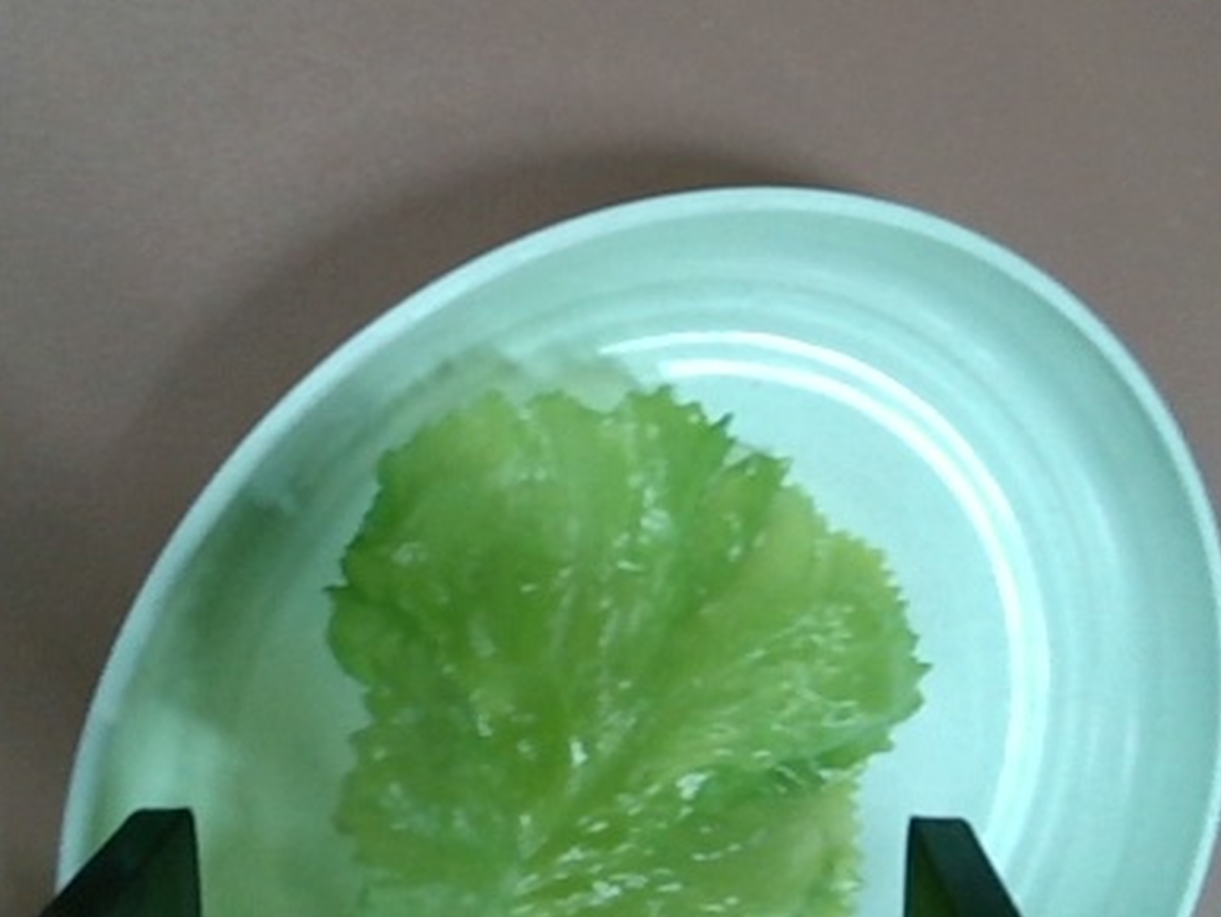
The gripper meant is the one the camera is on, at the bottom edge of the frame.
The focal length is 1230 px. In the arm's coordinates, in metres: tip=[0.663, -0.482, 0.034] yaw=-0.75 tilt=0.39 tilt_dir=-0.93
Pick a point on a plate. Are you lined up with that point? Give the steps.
Plate: at (953, 407)
Going straight down, the gripper lands at: (551, 887)
Error right in the picture: about 0.079 m
Error up in the picture: about 0.057 m
Picture right, in the arm's axes = (cos(yaw), sin(yaw)) = (cos(-0.75), sin(-0.75)) = (0.732, -0.682)
Picture up, in the arm's axes = (-sin(yaw), cos(yaw)) = (0.682, 0.732)
Move = error right * picture right + error up * picture up = 0.079 * (0.732, -0.682) + 0.057 * (0.682, 0.732) = (0.097, -0.012) m
Target = tip + move = (0.663, -0.482) + (0.097, -0.012) = (0.760, -0.494) m
Distance to move = sqrt(0.097^2 + (-0.012)^2) = 0.098 m
Lined up (within 0.02 m)? 0.098 >= 0.02, so no
